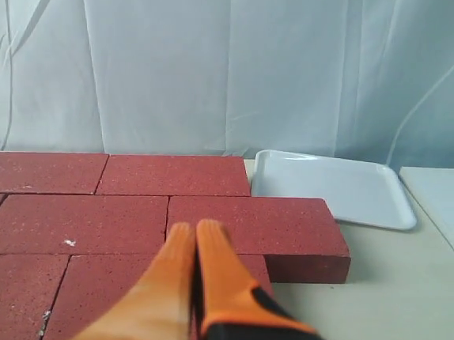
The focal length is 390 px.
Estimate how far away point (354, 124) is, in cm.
77.2
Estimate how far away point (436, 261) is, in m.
0.558
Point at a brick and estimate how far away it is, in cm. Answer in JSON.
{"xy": [130, 175], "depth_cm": 63.4}
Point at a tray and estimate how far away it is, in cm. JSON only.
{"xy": [363, 193], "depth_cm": 70.0}
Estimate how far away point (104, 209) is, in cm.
55.8
